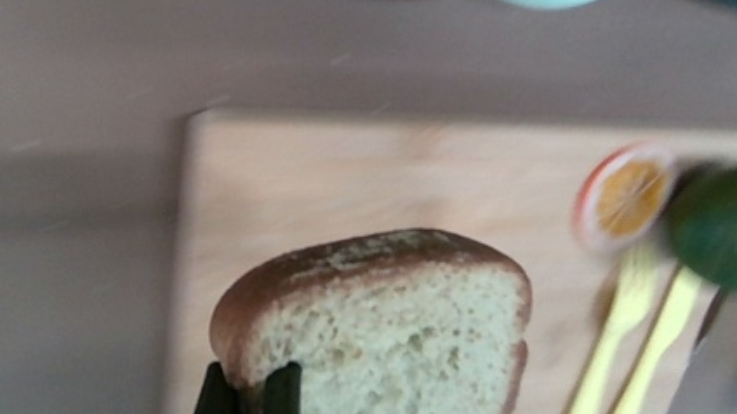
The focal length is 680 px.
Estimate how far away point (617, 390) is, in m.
0.41
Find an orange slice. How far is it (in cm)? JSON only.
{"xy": [623, 195], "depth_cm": 34.2}
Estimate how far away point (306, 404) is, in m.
0.17
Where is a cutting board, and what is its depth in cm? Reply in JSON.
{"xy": [275, 183], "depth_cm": 28.3}
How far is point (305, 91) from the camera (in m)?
0.28
